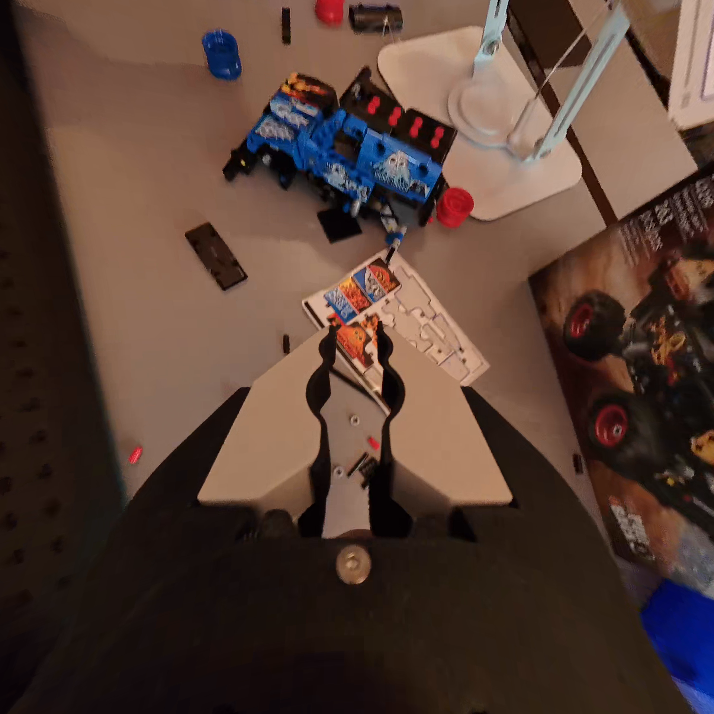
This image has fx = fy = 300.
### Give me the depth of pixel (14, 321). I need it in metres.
0.200 m.

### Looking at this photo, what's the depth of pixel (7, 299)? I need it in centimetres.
20.2 cm.

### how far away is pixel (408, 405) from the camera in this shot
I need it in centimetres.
8.7 cm.

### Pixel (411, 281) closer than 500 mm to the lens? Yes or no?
Yes.

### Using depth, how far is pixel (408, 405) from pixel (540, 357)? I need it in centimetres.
25.5 cm.

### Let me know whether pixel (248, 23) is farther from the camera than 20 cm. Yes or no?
Yes.

